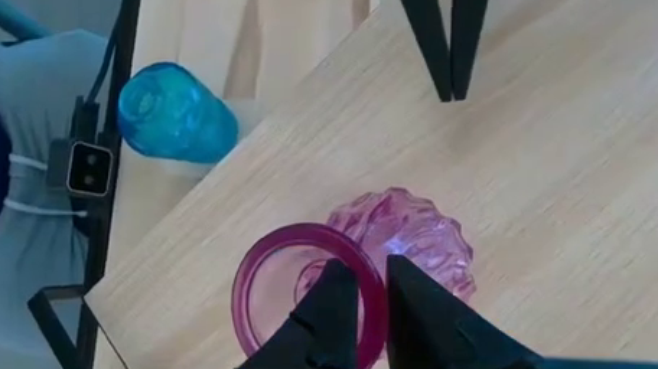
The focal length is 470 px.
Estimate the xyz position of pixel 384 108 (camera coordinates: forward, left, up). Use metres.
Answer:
(0.218, -0.026, 0.035)

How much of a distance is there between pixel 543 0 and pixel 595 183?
8.2cm

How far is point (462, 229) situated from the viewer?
0.202 metres

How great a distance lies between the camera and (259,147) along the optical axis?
0.233 m

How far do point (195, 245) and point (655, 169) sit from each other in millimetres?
206

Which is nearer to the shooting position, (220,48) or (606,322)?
(606,322)

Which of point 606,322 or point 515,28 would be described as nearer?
point 606,322

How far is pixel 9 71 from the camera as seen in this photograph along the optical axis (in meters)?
0.773

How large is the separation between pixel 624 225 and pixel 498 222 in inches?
1.84

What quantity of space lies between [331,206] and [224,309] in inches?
2.89

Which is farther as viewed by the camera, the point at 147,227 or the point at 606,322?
the point at 147,227

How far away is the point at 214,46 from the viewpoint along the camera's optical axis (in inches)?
16.40

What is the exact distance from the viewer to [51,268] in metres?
0.716

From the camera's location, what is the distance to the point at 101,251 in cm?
42.4

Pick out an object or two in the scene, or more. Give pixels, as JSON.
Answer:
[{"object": "pink vase", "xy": [397, 244]}]

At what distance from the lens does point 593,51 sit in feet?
0.642

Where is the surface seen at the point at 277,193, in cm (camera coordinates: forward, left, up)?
(22.8, 2.5, -0.5)

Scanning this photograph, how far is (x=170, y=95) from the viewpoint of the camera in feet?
1.073
